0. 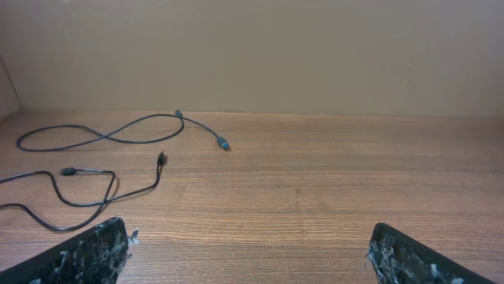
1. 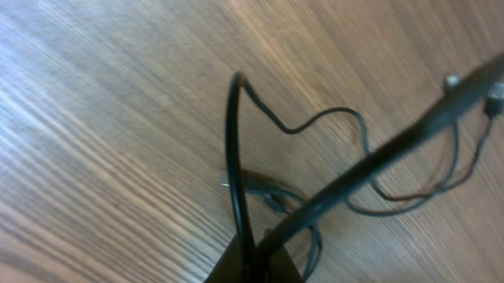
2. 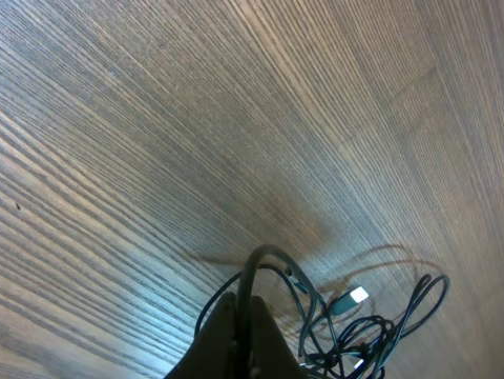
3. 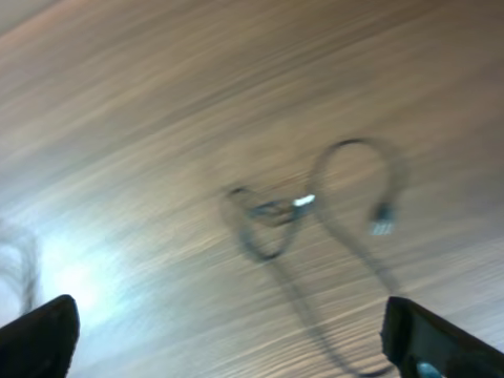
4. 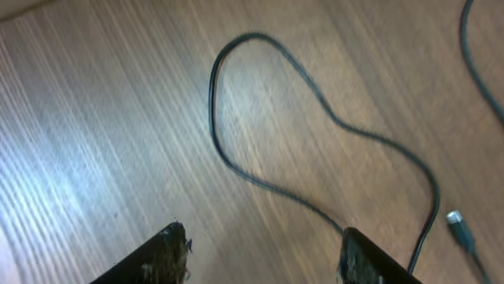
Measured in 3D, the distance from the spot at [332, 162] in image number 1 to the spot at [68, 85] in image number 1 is 8.2 inches.
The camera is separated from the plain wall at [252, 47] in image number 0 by 21.7 inches.
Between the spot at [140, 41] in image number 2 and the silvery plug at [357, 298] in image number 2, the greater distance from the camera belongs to the silvery plug at [357, 298] in image number 2.
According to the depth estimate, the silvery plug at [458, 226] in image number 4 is 8.5 inches from the camera.
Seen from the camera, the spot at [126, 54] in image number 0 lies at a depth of 22.1 inches.
